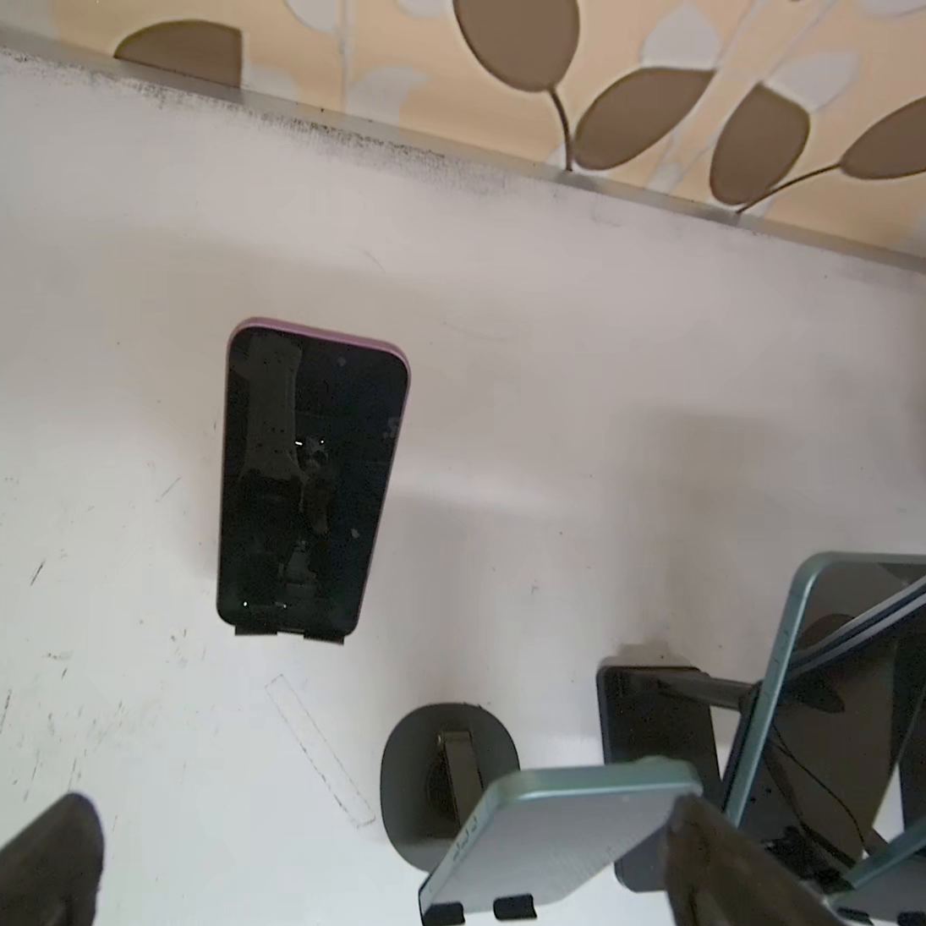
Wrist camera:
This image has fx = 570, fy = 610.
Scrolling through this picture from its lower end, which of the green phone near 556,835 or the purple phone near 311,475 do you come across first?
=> the green phone
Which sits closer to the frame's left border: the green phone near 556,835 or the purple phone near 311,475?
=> the purple phone
